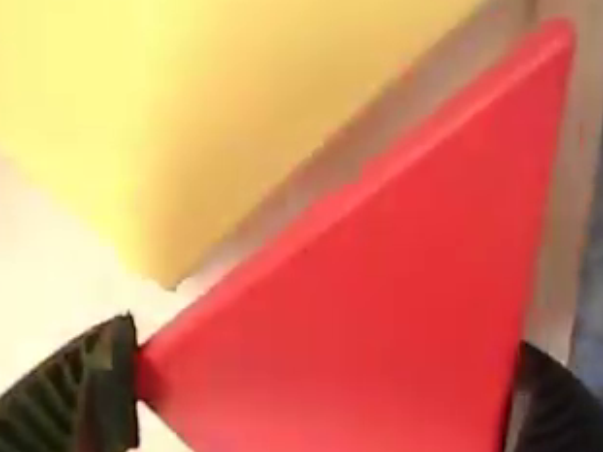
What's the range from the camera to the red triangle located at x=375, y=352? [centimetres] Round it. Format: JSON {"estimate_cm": 11}
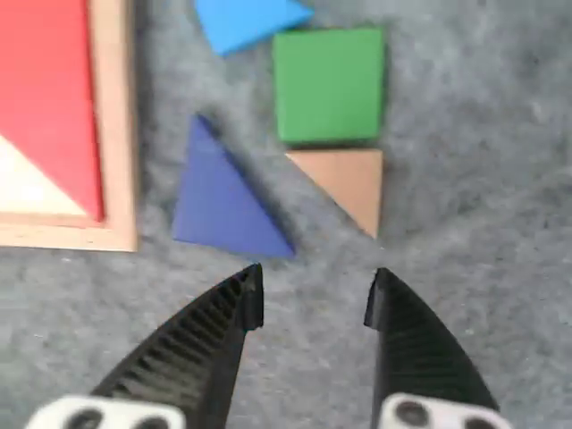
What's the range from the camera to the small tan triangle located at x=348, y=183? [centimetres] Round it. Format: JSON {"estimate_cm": 15}
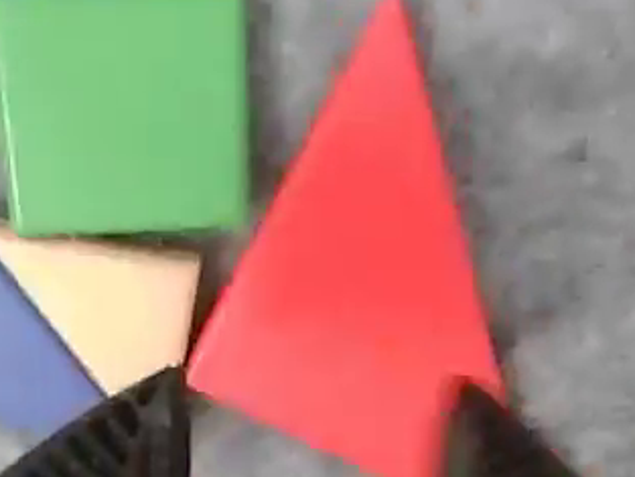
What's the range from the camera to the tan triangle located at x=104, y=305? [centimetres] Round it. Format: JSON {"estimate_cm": 14}
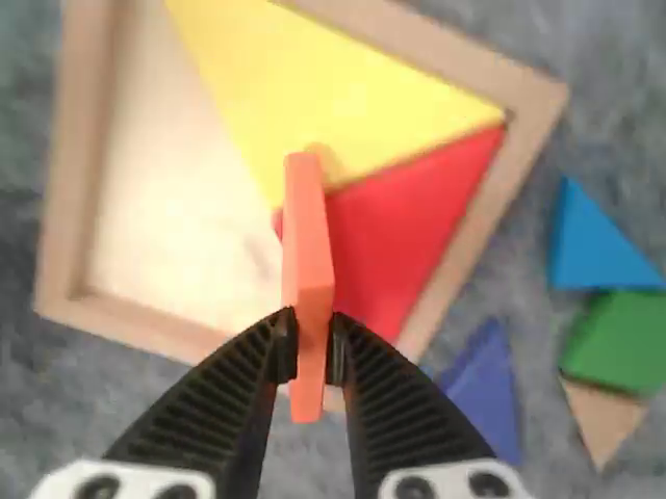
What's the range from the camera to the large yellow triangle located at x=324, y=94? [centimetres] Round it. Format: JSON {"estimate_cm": 12}
